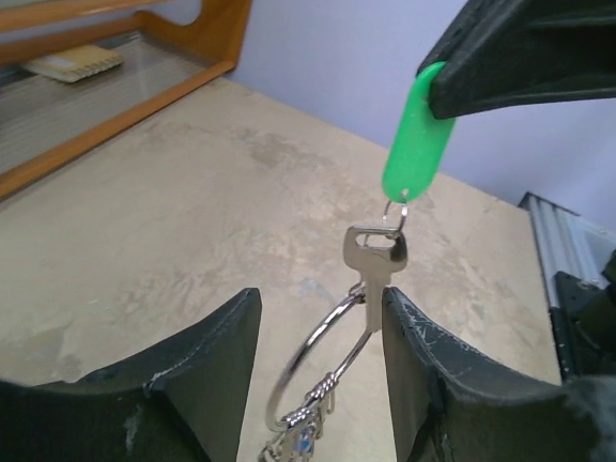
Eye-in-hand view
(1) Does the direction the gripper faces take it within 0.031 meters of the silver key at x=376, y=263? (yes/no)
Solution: Yes.
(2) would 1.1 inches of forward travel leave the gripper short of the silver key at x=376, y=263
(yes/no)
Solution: No.
